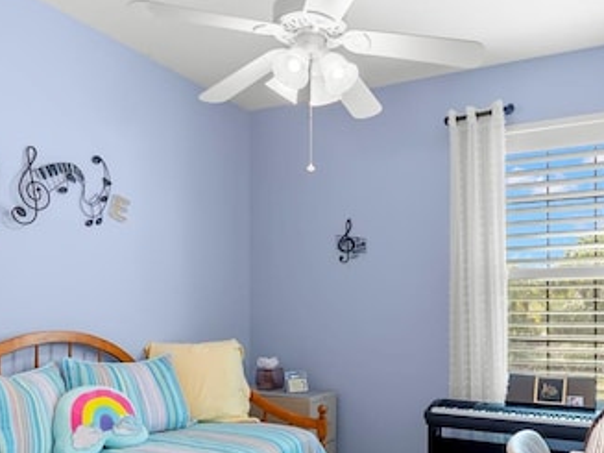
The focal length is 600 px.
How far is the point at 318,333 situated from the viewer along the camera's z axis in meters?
3.94

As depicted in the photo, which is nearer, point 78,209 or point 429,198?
point 78,209

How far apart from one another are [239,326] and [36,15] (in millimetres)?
2185

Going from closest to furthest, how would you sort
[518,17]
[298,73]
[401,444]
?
[298,73]
[518,17]
[401,444]

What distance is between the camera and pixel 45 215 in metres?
2.90

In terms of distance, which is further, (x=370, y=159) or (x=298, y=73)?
(x=370, y=159)

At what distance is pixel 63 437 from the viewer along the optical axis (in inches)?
93.4

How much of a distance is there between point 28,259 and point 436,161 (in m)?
2.29

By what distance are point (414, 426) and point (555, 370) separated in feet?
2.92

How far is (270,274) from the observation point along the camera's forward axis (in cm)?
419

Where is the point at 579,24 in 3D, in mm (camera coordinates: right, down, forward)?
(1368, -981, 3031)

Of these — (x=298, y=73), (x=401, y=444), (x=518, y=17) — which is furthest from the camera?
(x=401, y=444)

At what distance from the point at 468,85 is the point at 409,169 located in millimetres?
584

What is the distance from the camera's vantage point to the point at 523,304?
3.35m

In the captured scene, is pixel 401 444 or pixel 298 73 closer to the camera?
pixel 298 73

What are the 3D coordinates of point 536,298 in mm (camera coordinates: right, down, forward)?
(1325, 410, 3323)

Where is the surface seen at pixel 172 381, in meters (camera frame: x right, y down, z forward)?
(-0.66, 0.80, 3.05)

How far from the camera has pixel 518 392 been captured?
10.2 feet

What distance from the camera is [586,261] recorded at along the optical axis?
319 centimetres

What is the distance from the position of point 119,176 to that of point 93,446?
4.83ft

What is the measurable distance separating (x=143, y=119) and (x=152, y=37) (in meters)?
0.45

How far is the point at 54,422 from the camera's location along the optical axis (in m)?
2.40

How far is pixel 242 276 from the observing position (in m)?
4.21
